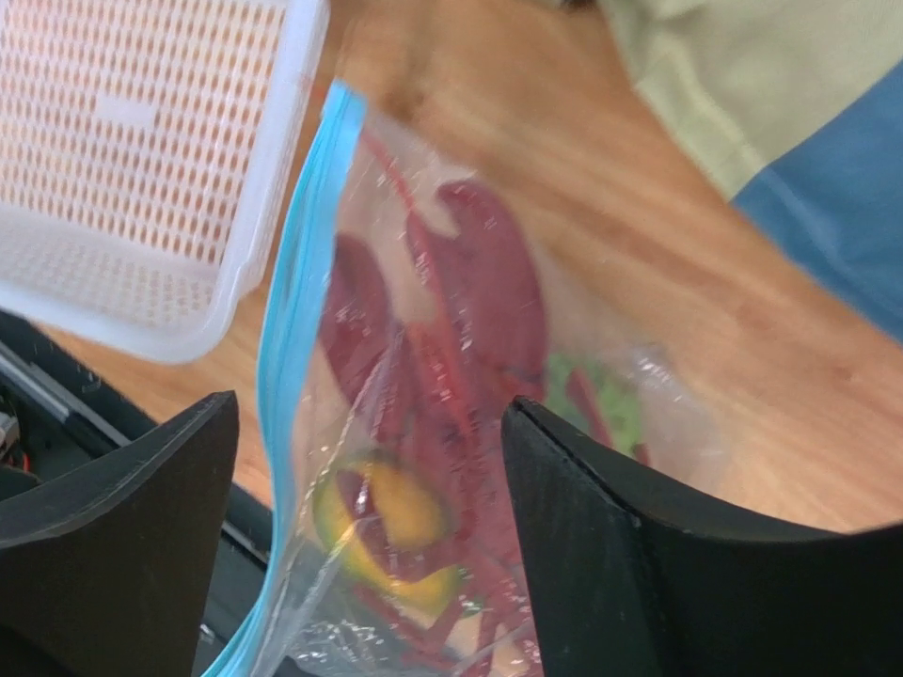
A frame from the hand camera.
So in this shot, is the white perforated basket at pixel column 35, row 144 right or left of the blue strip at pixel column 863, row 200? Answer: left
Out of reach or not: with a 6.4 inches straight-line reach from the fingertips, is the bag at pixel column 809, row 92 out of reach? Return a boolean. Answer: true
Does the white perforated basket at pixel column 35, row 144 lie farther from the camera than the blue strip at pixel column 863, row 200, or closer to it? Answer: farther
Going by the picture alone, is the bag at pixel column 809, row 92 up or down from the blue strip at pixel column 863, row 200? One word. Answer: up
